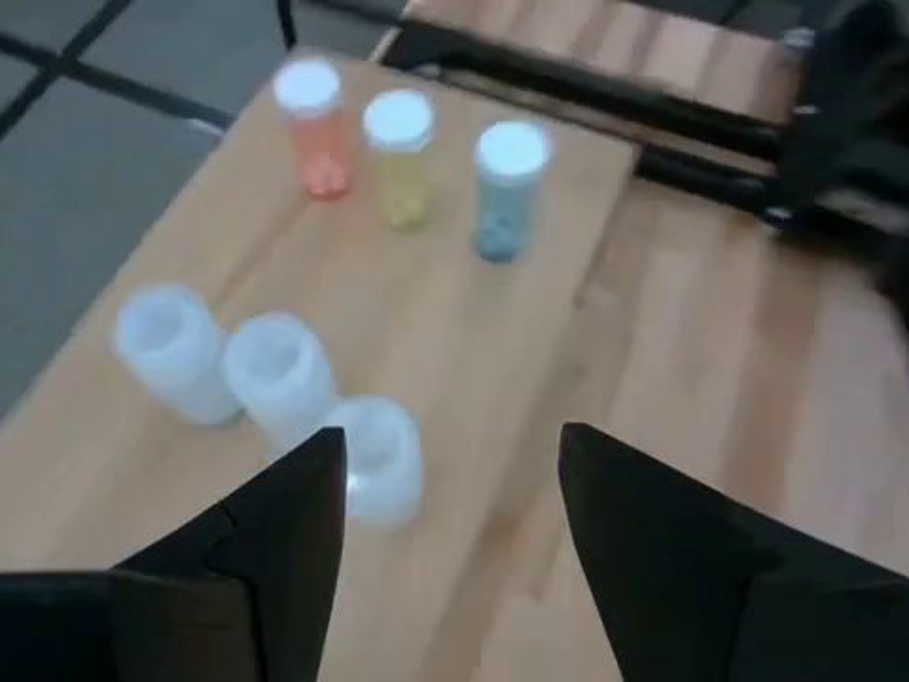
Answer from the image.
Q1. Work out how much the end effector should move sideways and vertically to point at the small yellowish-capped bottle.
(A) 0.011 meters left; 0.060 meters up (B) 0.011 meters left; 0.060 meters down
A1. (A)

Q2. I want to know how far the small yellowish-capped bottle is from the camera.
(A) 0.141 meters (B) 0.392 meters (C) 0.085 meters (D) 0.235 meters
A2. (D)

